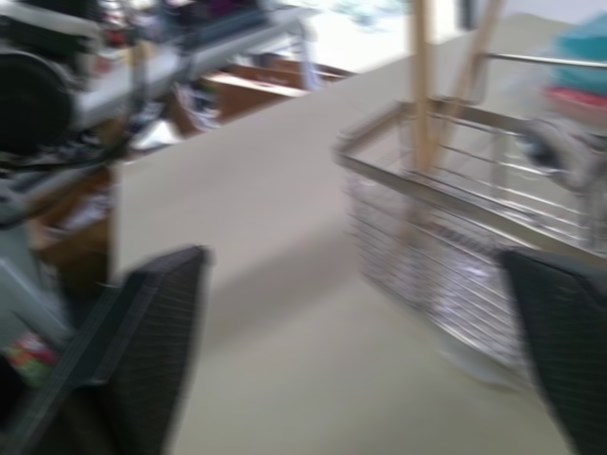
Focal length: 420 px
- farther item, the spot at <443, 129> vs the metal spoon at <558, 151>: spot at <443, 129>
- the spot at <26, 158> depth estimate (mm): 276
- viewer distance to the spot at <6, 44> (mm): 269
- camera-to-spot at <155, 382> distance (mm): 67
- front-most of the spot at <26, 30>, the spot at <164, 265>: spot at <164, 265>
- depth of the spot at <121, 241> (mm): 529
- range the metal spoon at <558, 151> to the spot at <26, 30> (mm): 321
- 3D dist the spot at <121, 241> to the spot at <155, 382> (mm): 507
